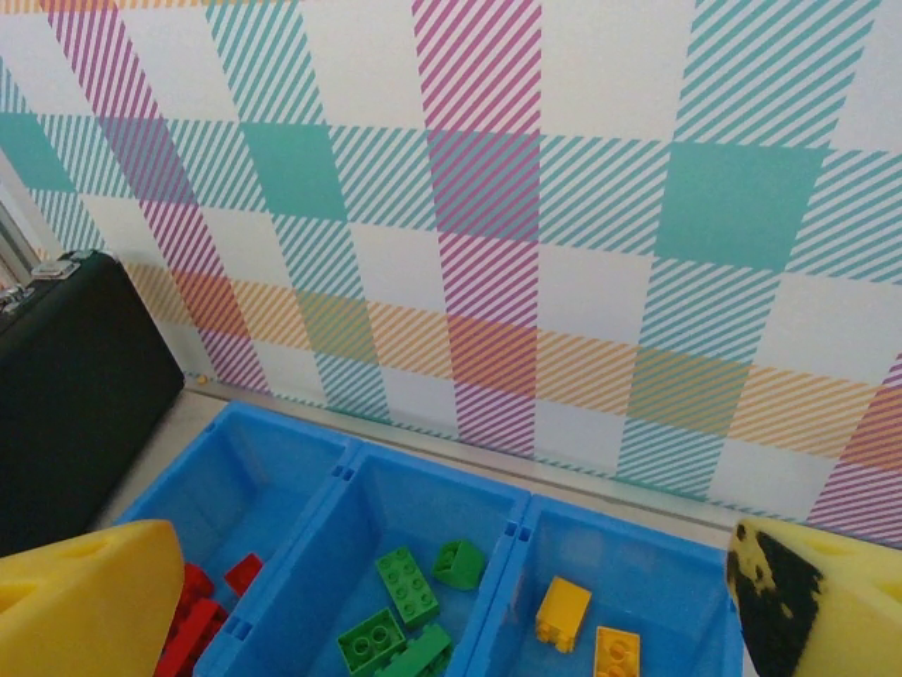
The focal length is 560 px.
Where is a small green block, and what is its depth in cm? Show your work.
Pixel: (415, 600)
Edges: (391, 596), (425, 579)
Size in pixels = √((425 - 391)² + (596 - 579)²) = 38 px
True size ≈ 3.2 cm
Distance from the camera = focal length × true size / size in pixels = 560 × 3.2 / 38 = 47.2 cm
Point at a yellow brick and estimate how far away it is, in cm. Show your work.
Pixel: (558, 619)
Edges: (550, 642), (574, 585)
Size in pixels = √((574 - 550)² + (642 - 585)²) = 62 px
True size ≈ 4.8 cm
Distance from the camera = focal length × true size / size in pixels = 560 × 4.8 / 62 = 43.4 cm
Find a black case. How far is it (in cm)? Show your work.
Pixel: (92, 377)
Edges: (91, 253), (91, 523)
Size in pixels = 523 - 253 = 270 px
True size ≈ 28.1 cm
Distance from the camera = focal length × true size / size in pixels = 560 × 28.1 / 270 = 58.3 cm
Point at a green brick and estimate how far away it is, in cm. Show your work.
Pixel: (458, 567)
Edges: (451, 586), (469, 543)
Size in pixels = √((469 - 451)² + (586 - 543)²) = 47 px
True size ≈ 3.9 cm
Distance from the camera = focal length × true size / size in pixels = 560 × 3.9 / 47 = 46.5 cm
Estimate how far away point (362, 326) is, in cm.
58.2
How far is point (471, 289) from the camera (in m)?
0.498
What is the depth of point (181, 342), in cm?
73.1
